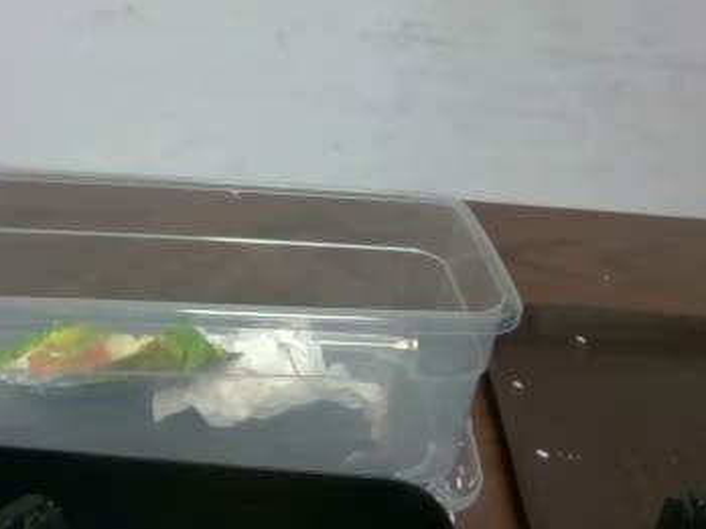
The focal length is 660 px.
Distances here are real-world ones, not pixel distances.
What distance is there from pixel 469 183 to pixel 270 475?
1.383 feet

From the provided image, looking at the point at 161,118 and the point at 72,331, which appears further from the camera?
the point at 161,118

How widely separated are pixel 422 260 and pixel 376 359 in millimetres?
126

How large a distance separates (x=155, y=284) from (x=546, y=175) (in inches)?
15.51

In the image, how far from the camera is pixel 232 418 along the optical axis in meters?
0.271

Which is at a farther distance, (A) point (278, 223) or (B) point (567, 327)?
(B) point (567, 327)

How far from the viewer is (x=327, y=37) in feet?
1.829

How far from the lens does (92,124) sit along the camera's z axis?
58.7cm

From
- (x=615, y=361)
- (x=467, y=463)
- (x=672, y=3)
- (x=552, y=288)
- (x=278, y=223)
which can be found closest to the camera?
(x=467, y=463)

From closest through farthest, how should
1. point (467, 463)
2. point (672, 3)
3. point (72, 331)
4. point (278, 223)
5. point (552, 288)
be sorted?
point (72, 331) < point (467, 463) < point (278, 223) < point (552, 288) < point (672, 3)

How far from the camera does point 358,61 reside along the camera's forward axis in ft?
1.861

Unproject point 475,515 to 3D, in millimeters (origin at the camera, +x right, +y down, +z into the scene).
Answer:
(58, 118, 304)

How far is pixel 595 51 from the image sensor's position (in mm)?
568

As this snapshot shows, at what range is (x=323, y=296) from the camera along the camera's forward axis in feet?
1.275

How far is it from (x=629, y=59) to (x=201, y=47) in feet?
1.200

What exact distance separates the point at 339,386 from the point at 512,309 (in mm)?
76

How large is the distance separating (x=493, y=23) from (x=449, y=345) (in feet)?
1.267

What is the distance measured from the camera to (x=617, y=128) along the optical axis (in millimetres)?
602

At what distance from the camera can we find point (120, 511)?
0.873 feet

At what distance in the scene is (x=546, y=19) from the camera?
1.819ft

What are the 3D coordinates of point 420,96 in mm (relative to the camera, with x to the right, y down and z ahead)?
(60, -147, 583)

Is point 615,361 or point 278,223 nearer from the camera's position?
point 278,223

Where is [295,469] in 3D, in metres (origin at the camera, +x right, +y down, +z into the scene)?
(-0.026, 0.092, 0.291)
